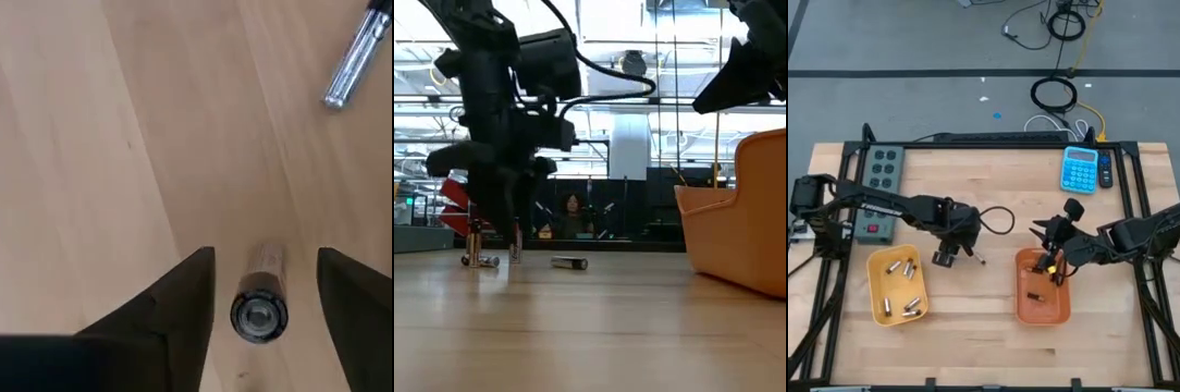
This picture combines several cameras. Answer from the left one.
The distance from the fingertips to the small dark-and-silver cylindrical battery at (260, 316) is 2.8 cm.
